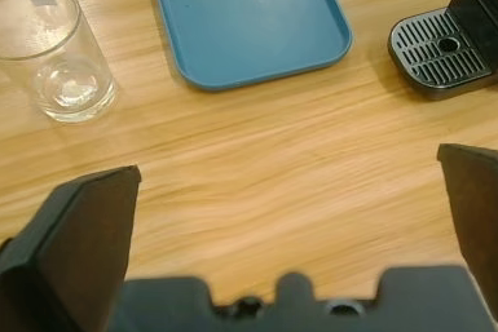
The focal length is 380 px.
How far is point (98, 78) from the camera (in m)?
0.311
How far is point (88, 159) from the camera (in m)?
0.318
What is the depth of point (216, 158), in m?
0.325
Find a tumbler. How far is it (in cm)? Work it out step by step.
Location: (45, 54)
Edge pixels: (16, 83), (84, 16)
Size in pixels = sqrt((84 - 16)^2 + (83 - 16)^2) = 95 px
True size ≈ 6.8 cm
Distance from the camera = focal length * true size / size in pixels = 380 * 6.8 / 95 = 27.2 cm
